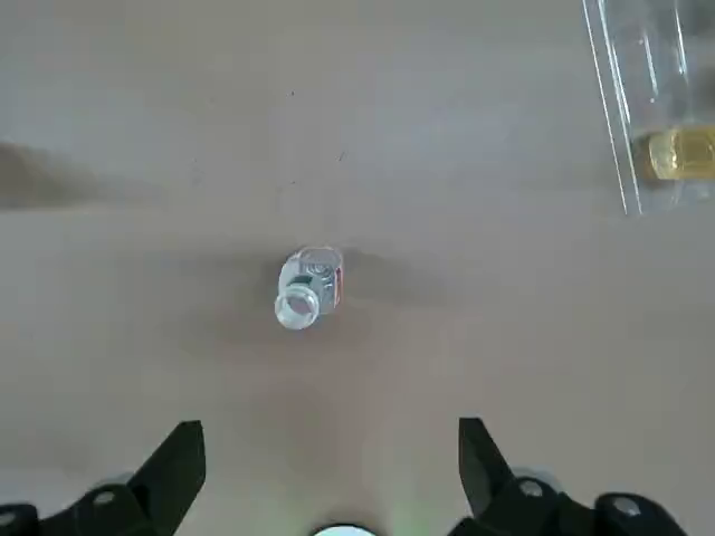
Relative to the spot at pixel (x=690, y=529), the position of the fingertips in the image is higher.
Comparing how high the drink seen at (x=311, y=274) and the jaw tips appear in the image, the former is higher.
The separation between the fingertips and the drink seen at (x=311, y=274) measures 306 millimetres.
